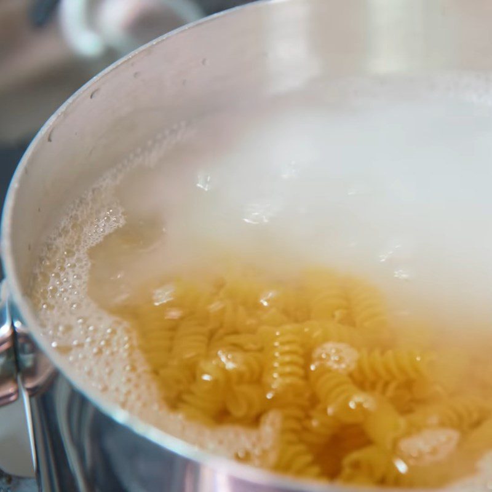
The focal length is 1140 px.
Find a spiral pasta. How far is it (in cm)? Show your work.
Pixel: (391, 365)
Endpoints: (357, 366), (428, 364)
Span in pixels = √((428 − 357)² + (366 − 364)²) = 71 px
Physical span ≈ 3.3 cm
Distance from the camera = focal length × physical span ÷ span in pixels = 1140 × 3.3 ÷ 71 = 53.0 cm
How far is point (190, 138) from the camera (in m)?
0.682
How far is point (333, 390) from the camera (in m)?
0.508
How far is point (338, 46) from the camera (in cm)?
69.6
